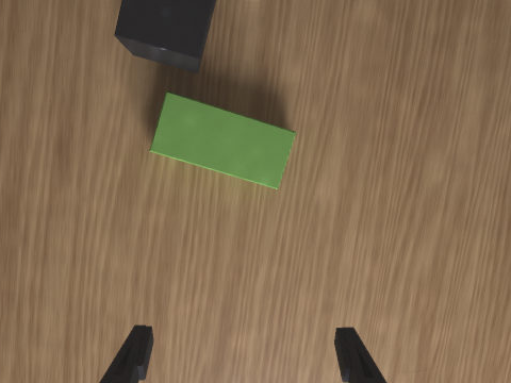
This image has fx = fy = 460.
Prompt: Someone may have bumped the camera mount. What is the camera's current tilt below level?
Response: 78 degrees

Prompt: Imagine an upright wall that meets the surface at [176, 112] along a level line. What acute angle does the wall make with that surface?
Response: 90 degrees

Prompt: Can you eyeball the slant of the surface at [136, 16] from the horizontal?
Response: 0 degrees

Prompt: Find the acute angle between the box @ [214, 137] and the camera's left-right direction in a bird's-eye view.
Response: 18 degrees

